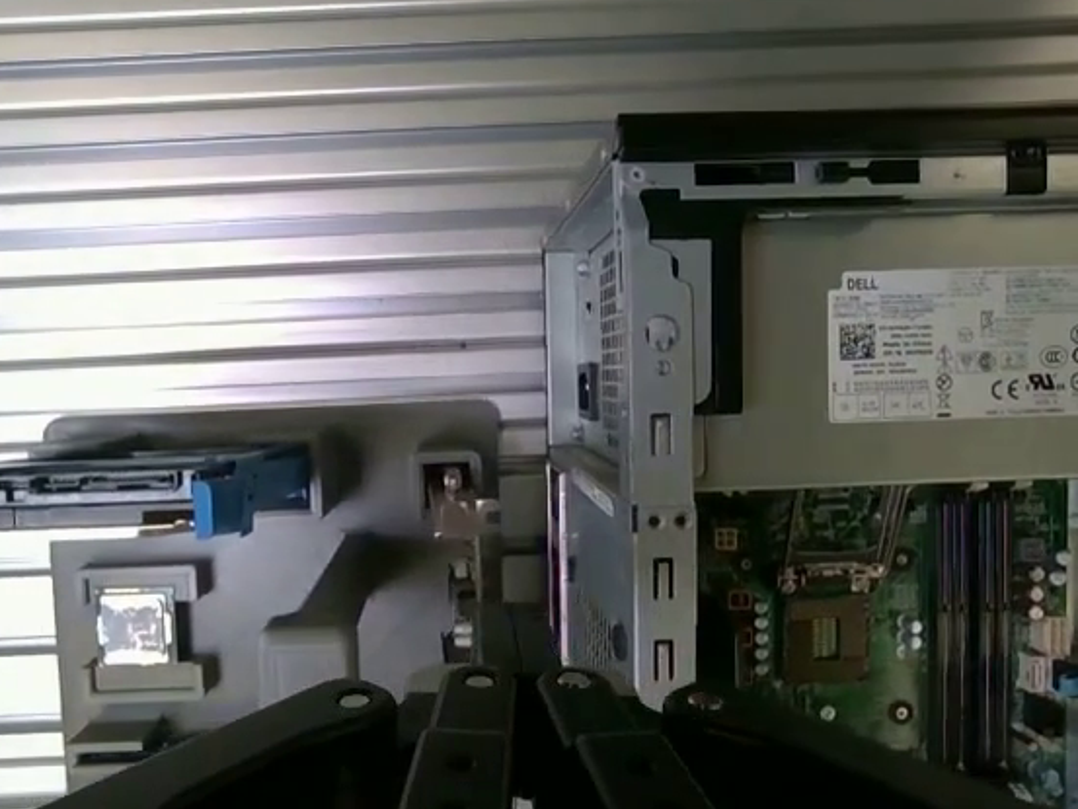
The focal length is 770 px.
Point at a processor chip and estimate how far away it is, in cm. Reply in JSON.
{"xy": [131, 616], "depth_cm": 35.7}
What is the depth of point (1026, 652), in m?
0.363
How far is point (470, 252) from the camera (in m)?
0.368
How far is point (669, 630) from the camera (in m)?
0.203
